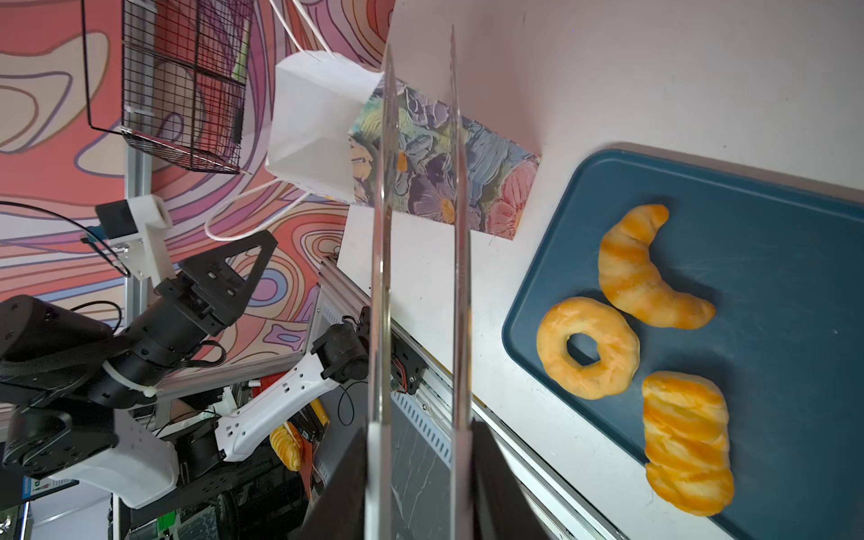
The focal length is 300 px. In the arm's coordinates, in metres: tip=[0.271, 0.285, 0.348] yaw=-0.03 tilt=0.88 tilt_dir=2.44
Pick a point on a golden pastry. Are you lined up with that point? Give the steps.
Golden pastry: at (580, 316)
Spot straight below the gripper: (619, 332)
Error right in the image ≈ -0.036 m
Error up in the image ≈ 0.013 m
Image right, in the arm's axes = (cos(yaw), sin(yaw)) = (cos(-0.03), sin(-0.03)) = (1.000, -0.030)
Image up, in the arm's axes = (-sin(yaw), cos(yaw)) = (0.030, 1.000)
Move = error right × image right + error up × image up = -0.036 × (1.000, -0.030) + 0.013 × (0.030, 1.000) = (-0.036, 0.014) m
Goal = tip + move = (0.271, 0.285) + (-0.036, 0.014) = (0.235, 0.299) m
Distance to move = √((-0.036)² + 0.014²) = 0.039 m
Lined up (within 0.02 m)? 0.039 ≥ 0.02, so no
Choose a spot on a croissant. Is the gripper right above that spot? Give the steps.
Croissant: at (637, 291)
Spot straight below the gripper: (619, 332)
Error right in the image ≈ 0.019 m
Error up in the image ≈ 0.041 m
Image right, in the arm's axes = (cos(yaw), sin(yaw)) = (cos(-0.03), sin(-0.03)) = (1.000, -0.030)
Image up, in the arm's axes = (-sin(yaw), cos(yaw)) = (0.030, 1.000)
Move = error right × image right + error up × image up = 0.019 × (1.000, -0.030) + 0.041 × (0.030, 1.000) = (0.020, 0.040) m
Goal = tip + move = (0.271, 0.285) + (0.020, 0.040) = (0.291, 0.325) m
Distance to move = √(0.020² + 0.040²) = 0.045 m
Lined up (within 0.02 m)? 0.045 ≥ 0.02, so no
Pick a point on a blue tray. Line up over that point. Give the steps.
Blue tray: at (757, 246)
Spot straight below the gripper: (619, 332)
Error right in the image ≈ 0.102 m
Error up in the image ≈ 0.080 m
Image right, in the arm's axes = (cos(yaw), sin(yaw)) = (cos(-0.03), sin(-0.03)) = (1.000, -0.030)
Image up, in the arm's axes = (-sin(yaw), cos(yaw)) = (0.030, 1.000)
Move = error right × image right + error up × image up = 0.102 × (1.000, -0.030) + 0.080 × (0.030, 1.000) = (0.104, 0.077) m
Goal = tip + move = (0.271, 0.285) + (0.104, 0.077) = (0.375, 0.362) m
Distance to move = √(0.104² + 0.077²) = 0.129 m
Lined up already (within 0.02 m)? 0.129 ≥ 0.02, so no
